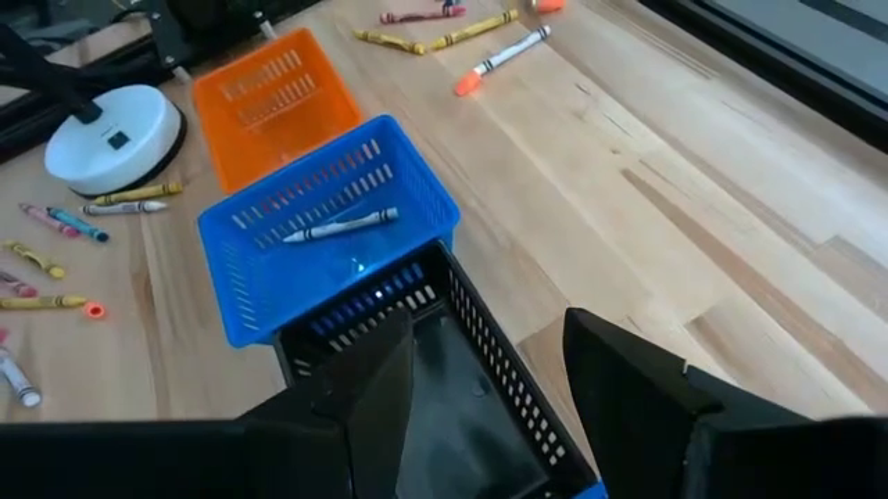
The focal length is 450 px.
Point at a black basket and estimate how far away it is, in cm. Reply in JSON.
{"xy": [489, 445], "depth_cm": 25.5}
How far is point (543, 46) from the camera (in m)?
0.41
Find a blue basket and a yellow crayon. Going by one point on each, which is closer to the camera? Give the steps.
Blue basket: pixel (365, 175), depth ≈ 34.6 cm
Yellow crayon: pixel (491, 22), depth ≈ 43.6 cm
Compare the depths: 34.6 < 43.6
Answer: blue basket
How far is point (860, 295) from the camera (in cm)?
25.6
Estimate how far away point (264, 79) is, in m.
0.41
